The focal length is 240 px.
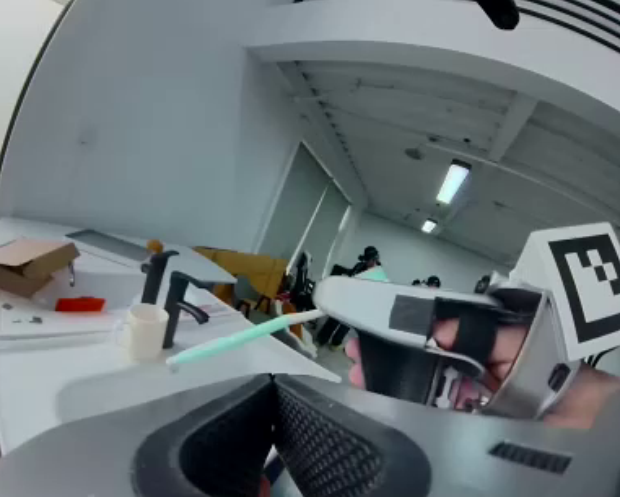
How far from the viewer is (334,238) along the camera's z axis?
538.4 cm

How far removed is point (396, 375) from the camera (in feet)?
0.497

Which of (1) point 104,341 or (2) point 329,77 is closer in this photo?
(1) point 104,341

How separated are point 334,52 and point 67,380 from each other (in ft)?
6.971

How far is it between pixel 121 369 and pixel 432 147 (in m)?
3.248

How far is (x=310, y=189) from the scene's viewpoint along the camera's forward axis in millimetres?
3667

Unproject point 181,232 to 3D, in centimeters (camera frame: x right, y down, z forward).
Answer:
(-98.1, -13.2, 172.4)

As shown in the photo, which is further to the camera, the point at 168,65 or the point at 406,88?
the point at 406,88

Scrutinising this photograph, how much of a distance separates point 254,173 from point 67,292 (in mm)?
2029

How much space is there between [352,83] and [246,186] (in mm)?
1441

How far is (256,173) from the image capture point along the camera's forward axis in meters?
2.315

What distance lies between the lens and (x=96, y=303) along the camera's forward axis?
1.517 ft

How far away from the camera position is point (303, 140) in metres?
2.941

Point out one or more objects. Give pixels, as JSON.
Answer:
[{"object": "toothbrush", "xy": [236, 338]}]

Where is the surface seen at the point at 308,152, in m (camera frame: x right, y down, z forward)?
(-0.002, -1.295, 3.220)

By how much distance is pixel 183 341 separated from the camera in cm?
54.0

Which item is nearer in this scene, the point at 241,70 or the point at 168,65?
the point at 168,65

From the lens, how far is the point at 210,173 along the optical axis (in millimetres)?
1808
